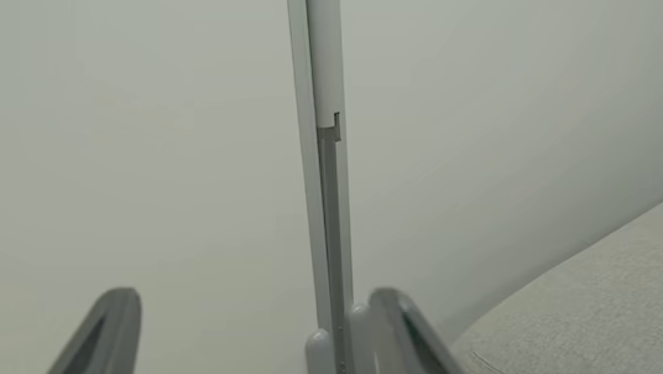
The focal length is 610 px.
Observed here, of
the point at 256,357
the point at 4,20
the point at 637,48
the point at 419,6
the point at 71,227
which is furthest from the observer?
the point at 637,48

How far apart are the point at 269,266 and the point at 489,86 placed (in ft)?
1.47

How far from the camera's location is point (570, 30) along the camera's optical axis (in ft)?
3.48

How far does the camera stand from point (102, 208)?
0.53 m

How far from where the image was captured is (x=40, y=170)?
19.29 inches

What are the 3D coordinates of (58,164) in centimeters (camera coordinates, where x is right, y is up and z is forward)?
(-23.1, 2.0, 50.0)

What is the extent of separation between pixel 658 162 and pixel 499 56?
70.4cm

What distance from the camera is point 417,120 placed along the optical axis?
829 mm

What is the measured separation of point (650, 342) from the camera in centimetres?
47.9

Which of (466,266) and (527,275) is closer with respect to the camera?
(466,266)

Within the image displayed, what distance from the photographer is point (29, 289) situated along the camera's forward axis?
494 mm

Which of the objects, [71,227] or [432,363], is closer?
[432,363]

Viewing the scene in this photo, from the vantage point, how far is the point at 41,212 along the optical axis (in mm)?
495

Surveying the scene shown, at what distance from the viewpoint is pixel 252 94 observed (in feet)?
2.08

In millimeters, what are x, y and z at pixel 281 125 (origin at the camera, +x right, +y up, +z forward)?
(-55, 65, 667)

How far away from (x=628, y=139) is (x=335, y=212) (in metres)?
0.81

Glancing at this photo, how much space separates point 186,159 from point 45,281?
6.90 inches

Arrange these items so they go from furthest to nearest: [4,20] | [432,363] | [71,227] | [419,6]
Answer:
[419,6]
[71,227]
[4,20]
[432,363]

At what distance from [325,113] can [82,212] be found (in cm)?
31.1

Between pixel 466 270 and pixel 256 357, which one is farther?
pixel 466 270

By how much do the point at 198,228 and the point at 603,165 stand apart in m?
0.92

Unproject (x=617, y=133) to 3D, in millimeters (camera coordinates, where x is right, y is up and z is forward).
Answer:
(556, 101, 1261)

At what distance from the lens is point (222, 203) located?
0.63m
